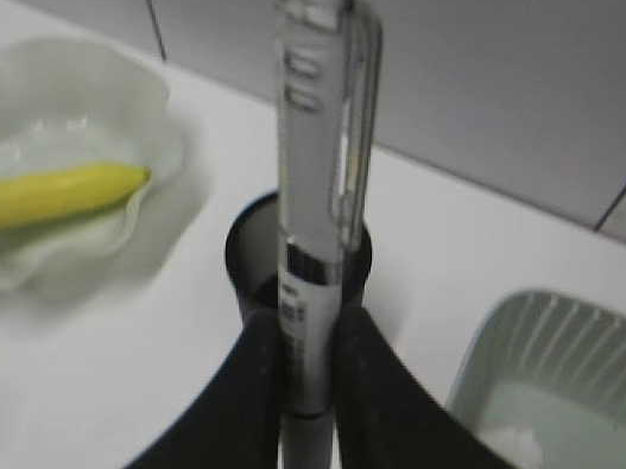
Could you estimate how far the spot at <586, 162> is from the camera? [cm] approx. 40.4 centimeters
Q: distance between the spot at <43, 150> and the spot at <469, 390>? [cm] approx. 38.9 centimeters
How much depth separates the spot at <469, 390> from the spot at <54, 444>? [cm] approx. 4.8 centimeters
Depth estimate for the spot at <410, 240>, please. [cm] approx. 43.4 centimeters
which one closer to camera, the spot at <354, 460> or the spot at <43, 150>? the spot at <354, 460>
